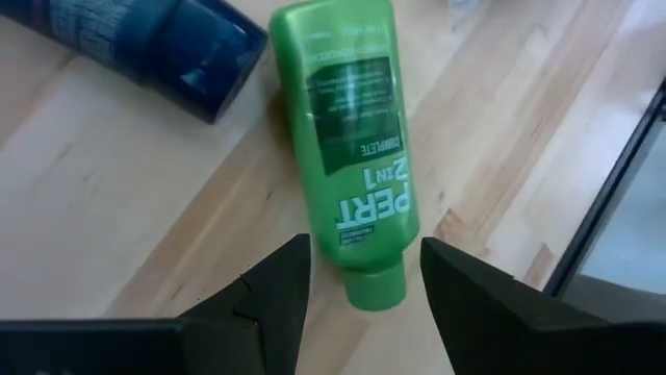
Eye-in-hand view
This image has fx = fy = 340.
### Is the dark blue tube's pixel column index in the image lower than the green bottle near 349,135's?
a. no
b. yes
b

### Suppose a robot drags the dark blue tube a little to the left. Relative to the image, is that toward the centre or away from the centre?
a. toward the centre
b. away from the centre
b

